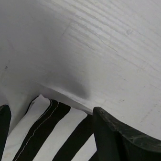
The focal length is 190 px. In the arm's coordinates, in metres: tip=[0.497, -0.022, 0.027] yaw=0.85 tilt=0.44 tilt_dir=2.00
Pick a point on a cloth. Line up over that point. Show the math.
Cloth: at (46, 135)
Spot straight below the gripper: (49, 105)
Gap right in the image ≈ -0.003 m
Gap up in the image ≈ -0.033 m
Image right, in the arm's axes = (cos(yaw), sin(yaw)) = (cos(0.85), sin(0.85)) = (0.660, 0.751)
Image up, in the arm's axes = (-sin(yaw), cos(yaw)) = (-0.751, 0.660)
Move = gap right × image right + gap up × image up = -0.003 × (0.660, 0.751) + (-0.033) × (-0.751, 0.660) = (0.023, -0.024) m
Target = tip + move = (0.497, -0.022) + (0.023, -0.024) = (0.520, -0.046) m
Length of the move = √(0.023² + (-0.024)²) = 0.033 m
Lined up already (within 0.02 m)? 0.033 ≥ 0.02, so no
